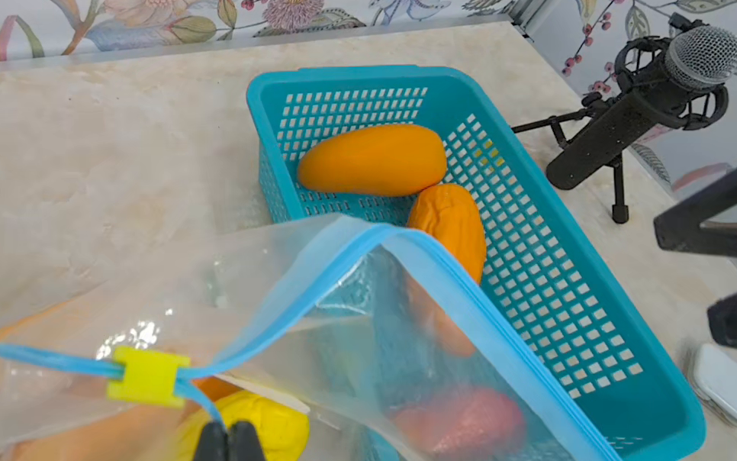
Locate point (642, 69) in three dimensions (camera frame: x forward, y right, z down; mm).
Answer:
(574, 255, -152)

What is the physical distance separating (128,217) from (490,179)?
1.161ft

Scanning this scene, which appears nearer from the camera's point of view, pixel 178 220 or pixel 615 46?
pixel 178 220

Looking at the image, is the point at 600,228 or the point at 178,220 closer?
the point at 178,220

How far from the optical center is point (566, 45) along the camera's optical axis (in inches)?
37.09

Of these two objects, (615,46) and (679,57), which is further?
(615,46)

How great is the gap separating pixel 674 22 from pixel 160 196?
54.8 centimetres

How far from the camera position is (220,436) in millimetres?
90

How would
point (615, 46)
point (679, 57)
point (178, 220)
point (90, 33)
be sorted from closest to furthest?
point (178, 220) → point (90, 33) → point (679, 57) → point (615, 46)

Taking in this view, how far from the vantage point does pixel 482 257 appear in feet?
1.696

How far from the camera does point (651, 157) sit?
0.902m

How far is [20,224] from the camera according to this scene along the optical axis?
37.8cm

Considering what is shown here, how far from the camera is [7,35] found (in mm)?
436

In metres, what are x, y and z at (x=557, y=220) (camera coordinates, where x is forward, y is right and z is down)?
(0.506, 0.154, -0.012)

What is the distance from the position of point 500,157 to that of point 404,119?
0.100m

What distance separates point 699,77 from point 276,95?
1.227 feet

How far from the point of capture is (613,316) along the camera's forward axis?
18.90 inches

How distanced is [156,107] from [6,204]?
0.179 metres

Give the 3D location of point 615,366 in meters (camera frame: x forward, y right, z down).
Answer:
(0.487, 0.182, 0.096)

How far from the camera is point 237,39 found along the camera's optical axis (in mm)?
629

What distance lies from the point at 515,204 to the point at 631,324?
12.8 centimetres

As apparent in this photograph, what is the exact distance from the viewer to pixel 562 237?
506 mm

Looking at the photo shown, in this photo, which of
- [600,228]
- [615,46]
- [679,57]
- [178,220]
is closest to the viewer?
[178,220]
